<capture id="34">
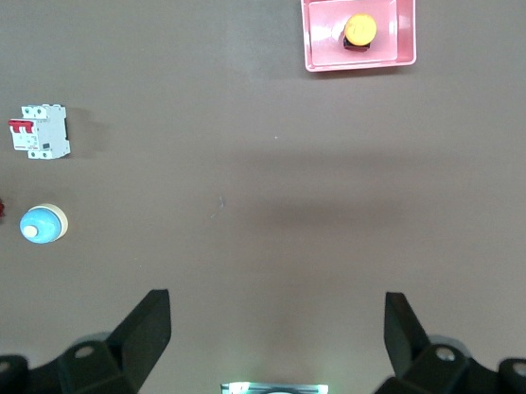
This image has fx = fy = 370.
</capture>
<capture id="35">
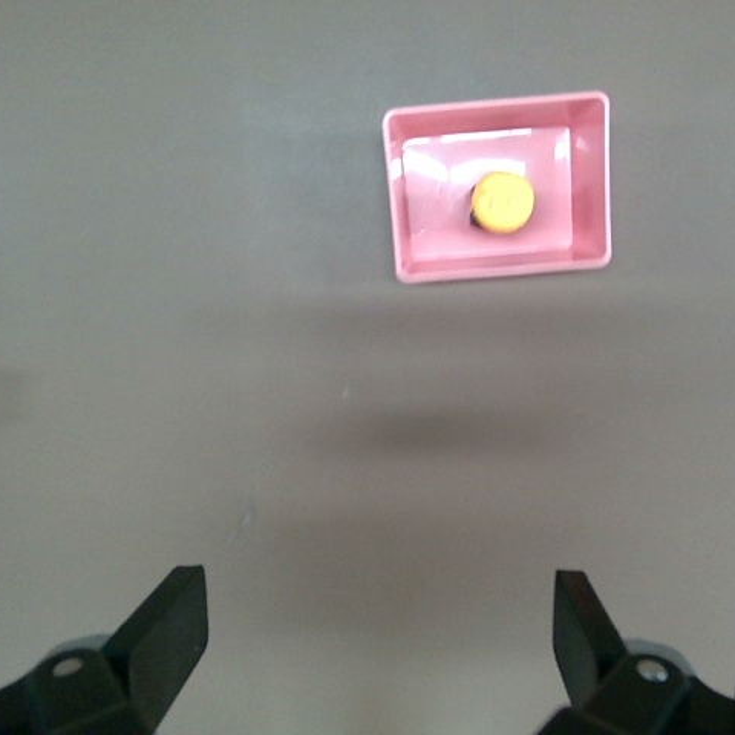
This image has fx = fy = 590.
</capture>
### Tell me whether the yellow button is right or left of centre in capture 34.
right

